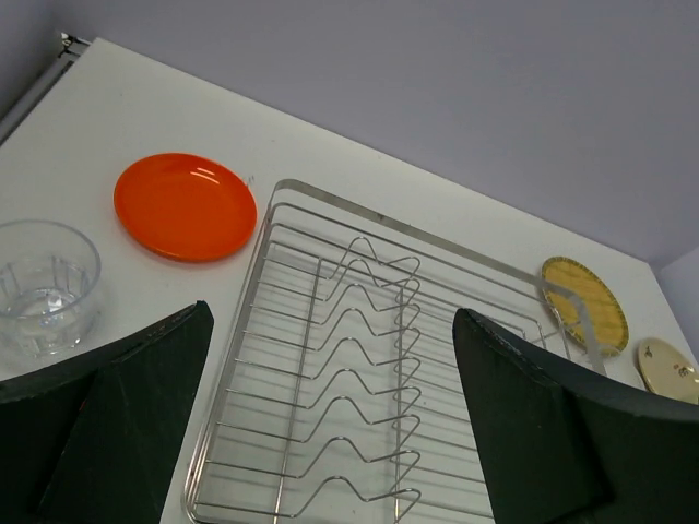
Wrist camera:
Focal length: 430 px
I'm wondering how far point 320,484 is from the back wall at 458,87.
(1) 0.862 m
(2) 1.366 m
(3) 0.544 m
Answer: 3
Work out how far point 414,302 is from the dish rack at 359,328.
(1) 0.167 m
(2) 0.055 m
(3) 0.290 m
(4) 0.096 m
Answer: 4
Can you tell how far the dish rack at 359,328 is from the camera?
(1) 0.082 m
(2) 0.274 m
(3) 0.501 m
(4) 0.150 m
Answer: 3
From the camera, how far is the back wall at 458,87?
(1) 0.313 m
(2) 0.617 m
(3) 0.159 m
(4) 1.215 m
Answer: 2
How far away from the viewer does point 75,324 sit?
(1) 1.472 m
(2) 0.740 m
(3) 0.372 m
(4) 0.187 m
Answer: 3
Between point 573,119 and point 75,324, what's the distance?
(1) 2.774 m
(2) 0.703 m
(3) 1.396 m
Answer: 2
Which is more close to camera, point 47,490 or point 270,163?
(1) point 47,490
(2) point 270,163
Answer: 1
